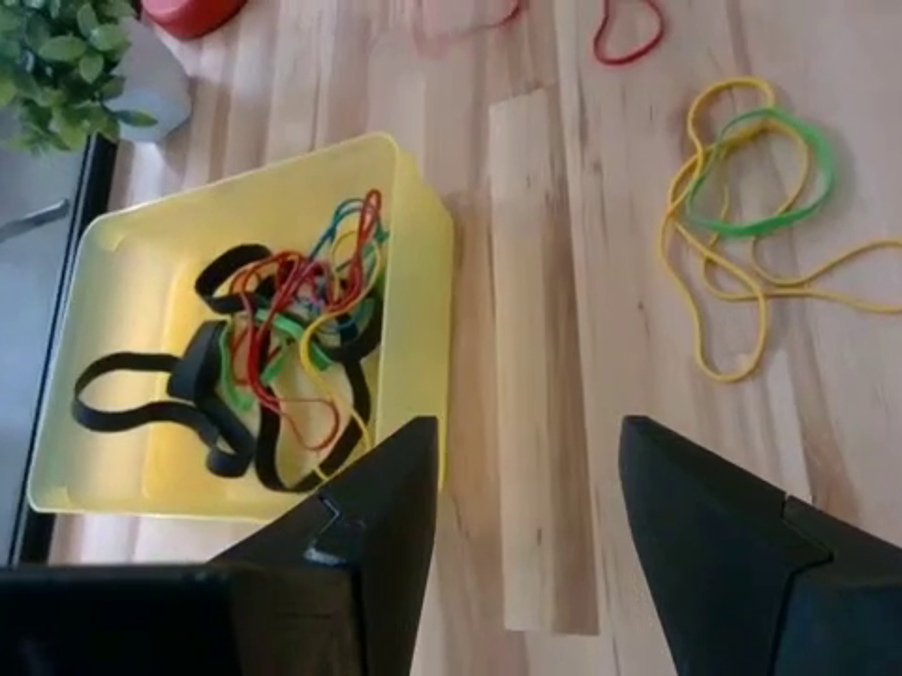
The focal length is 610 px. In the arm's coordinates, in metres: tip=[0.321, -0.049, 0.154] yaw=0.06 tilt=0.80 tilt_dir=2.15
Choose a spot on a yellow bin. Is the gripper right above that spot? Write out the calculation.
Yellow bin: pixel (104, 468)
Going straight down, the gripper lands at: (697, 502)
Offset right in the picture ≈ -0.358 m
Offset up in the picture ≈ 0.032 m
Picture right, in the arm's axes = (cos(yaw), sin(yaw)) = (cos(0.06), sin(0.06)) = (0.998, 0.060)
Picture up, in the arm's axes = (-sin(yaw), cos(yaw)) = (-0.060, 0.998)
Move = offset right × picture right + offset up × picture up = -0.358 × (0.998, 0.060) + 0.032 × (-0.060, 0.998) = (-0.359, 0.010) m
Target = tip + move = (0.321, -0.049) + (-0.359, 0.010) = (-0.038, -0.039) m
Length of the move = √((-0.359)² + 0.010²) = 0.359 m
Lined up (within 0.02 m)? 0.359 ≥ 0.02, so no
